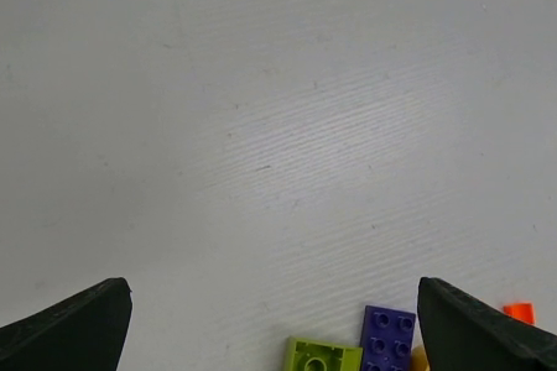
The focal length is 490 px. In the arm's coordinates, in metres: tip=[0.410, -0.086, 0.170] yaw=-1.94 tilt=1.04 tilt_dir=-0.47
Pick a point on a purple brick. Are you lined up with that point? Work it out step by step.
Purple brick: at (386, 336)
Going straight down, the gripper lands at: (239, 296)
Gap right in the image ≈ 0.092 m
Gap up in the image ≈ -0.025 m
Image right, in the arm's axes = (cos(yaw), sin(yaw)) = (cos(-1.94), sin(-1.94)) = (-0.361, -0.933)
Image up, in the arm's axes = (-sin(yaw), cos(yaw)) = (0.933, -0.361)
Move = gap right × image right + gap up × image up = 0.092 × (-0.361, -0.933) + (-0.025) × (0.933, -0.361) = (-0.057, -0.077) m
Goal = tip + move = (0.410, -0.086) + (-0.057, -0.077) = (0.353, -0.163) m
Length of the move = √((-0.057)² + (-0.077)²) = 0.096 m
Lined up (within 0.02 m)? 0.096 ≥ 0.02, so no
